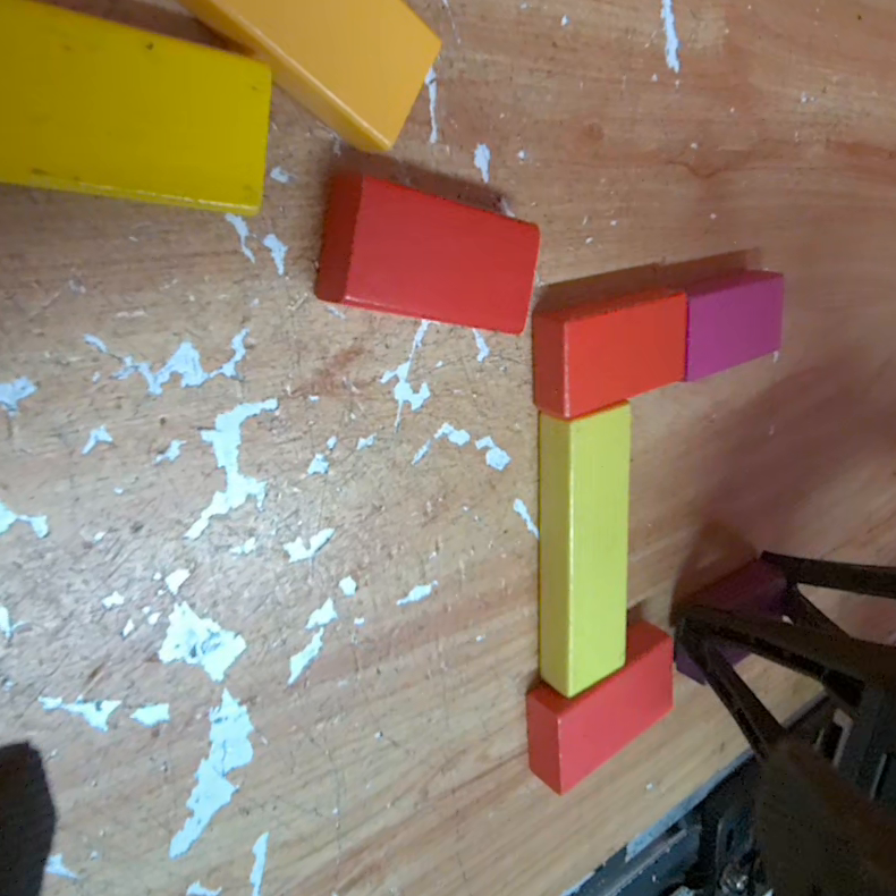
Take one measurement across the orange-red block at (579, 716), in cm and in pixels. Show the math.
Physical size ~ 6.5 cm
Edge pixels: (529, 755), (673, 646)
Apparent size = sqrt((673 - 529)**2 + (755 - 646)**2) = 181 px
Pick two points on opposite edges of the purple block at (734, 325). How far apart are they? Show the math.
Physical size ~ 3.1 cm
Edge pixels: (734, 275), (734, 366)
Apparent size = 366 - 275 = 91 px
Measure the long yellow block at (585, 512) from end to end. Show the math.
Physical size ~ 8.8 cm
Edge pixels: (585, 416), (585, 687)
Apparent size = 687 - 416 = 271 px
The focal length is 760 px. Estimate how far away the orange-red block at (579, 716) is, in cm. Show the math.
Depth = focal length * physical size / apparent size = 760 * 6.5 / 181 = 27.3 cm
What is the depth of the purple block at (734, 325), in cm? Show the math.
Depth = focal length * physical size / apparent size = 760 * 3.1 / 91 = 25.9 cm
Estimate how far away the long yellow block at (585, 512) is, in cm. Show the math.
Depth = focal length * physical size / apparent size = 760 * 8.8 / 271 = 24.7 cm
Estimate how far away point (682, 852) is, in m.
0.340
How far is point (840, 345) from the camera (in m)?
0.352
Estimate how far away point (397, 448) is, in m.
0.209
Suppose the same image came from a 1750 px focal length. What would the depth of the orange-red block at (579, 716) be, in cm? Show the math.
Depth = focal length * physical size / apparent size = 1750 * 6.5 / 181 = 62.8 cm
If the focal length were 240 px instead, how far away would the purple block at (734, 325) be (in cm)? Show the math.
Depth = focal length * physical size / apparent size = 240 * 3.1 / 91 = 8.2 cm
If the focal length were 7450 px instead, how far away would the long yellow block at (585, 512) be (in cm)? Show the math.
Depth = focal length * physical size / apparent size = 7450 * 8.8 / 271 = 241.9 cm
